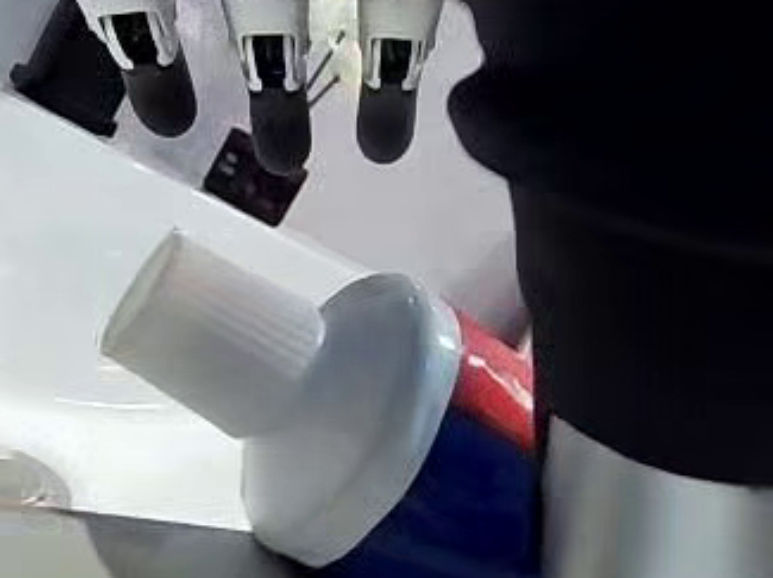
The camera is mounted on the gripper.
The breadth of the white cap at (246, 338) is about 3 cm.
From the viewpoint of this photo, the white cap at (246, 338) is 11 cm away.
